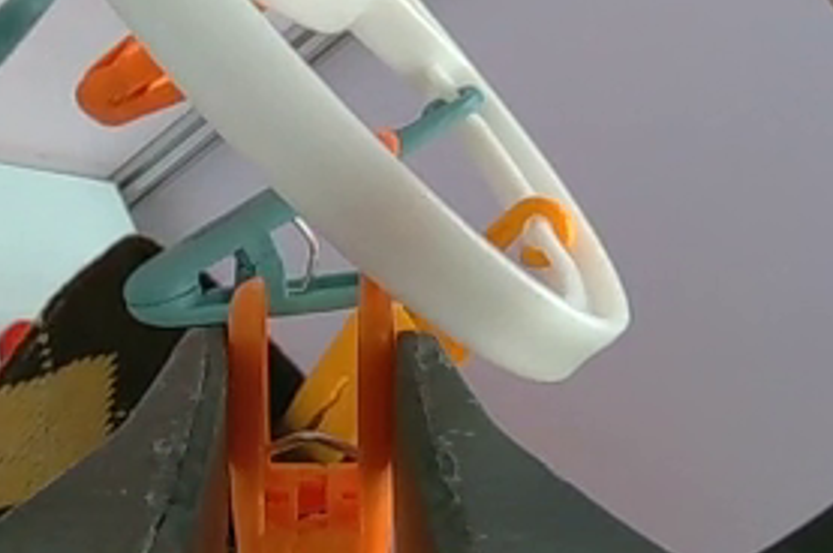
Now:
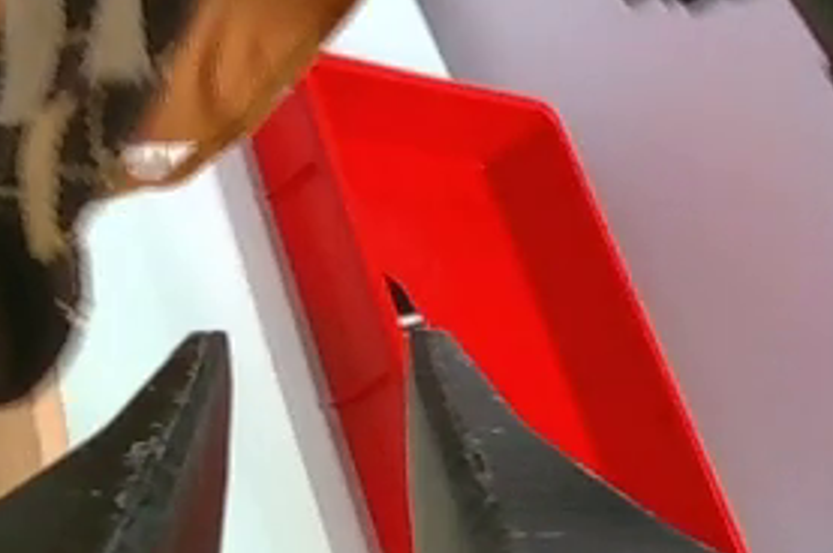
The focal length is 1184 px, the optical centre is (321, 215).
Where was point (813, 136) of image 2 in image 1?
[520, 382]
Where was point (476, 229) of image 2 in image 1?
hidden
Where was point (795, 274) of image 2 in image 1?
hidden
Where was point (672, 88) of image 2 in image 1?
hidden
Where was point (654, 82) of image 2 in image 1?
hidden
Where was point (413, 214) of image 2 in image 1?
hidden
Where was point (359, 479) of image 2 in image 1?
out of view
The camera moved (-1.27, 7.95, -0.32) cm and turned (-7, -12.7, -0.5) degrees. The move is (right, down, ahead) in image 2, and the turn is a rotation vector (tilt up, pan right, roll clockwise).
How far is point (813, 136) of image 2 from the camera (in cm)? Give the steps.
In image 1: (520, 382)
Lens distortion: small
With the camera's turn undone = (520, 382) rotated by (7, 12.7, 0.5) degrees = (801, 245)
Disparity in y = 245 - 136 = 109 px
Pixels from centre = 245 - 215 = 30 px
Depth = (focal length × move down - pixels from centre × move ahead) / disparity = (1184 × 7.95 - 30 × (-0.32)) / 109 = (9412.8 - (-9.6)) / 109 = 9422.4 / 109 = 86.4 cm
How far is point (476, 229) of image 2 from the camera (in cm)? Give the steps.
In image 1: hidden, so can't triangulate
Depth by eye ≈ 92.2 cm
